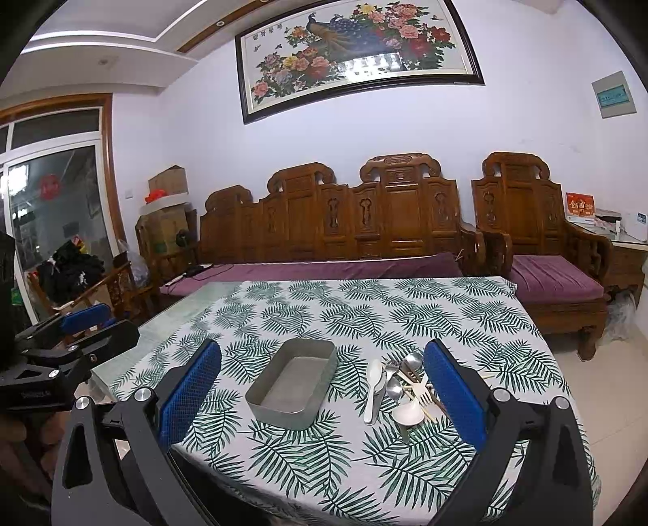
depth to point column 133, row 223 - 1888 millimeters.
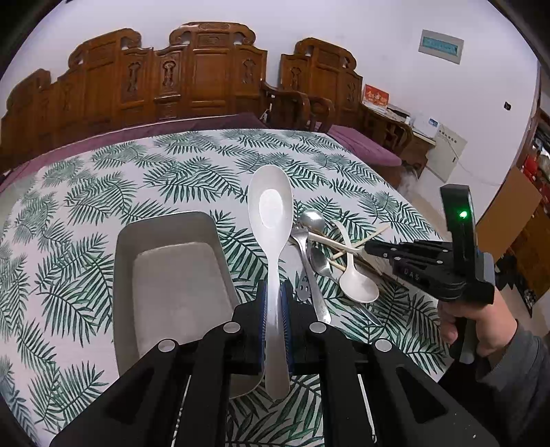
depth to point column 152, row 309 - 200 millimeters.
